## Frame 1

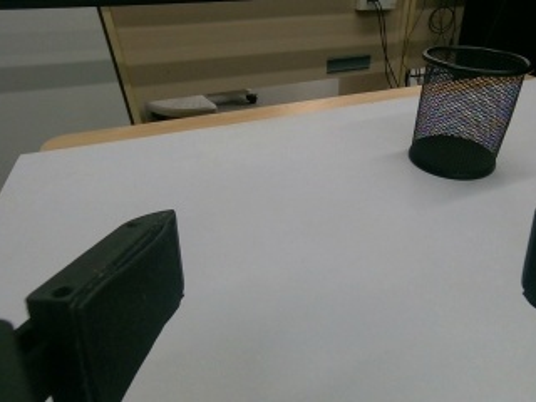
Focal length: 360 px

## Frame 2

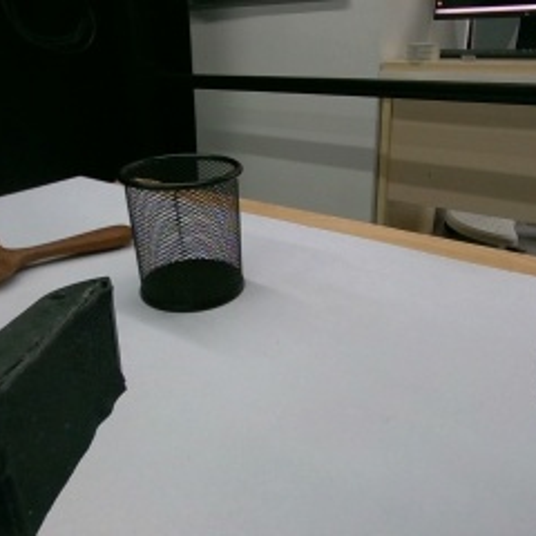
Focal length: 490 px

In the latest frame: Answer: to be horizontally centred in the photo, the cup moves right.
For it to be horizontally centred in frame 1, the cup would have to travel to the left.
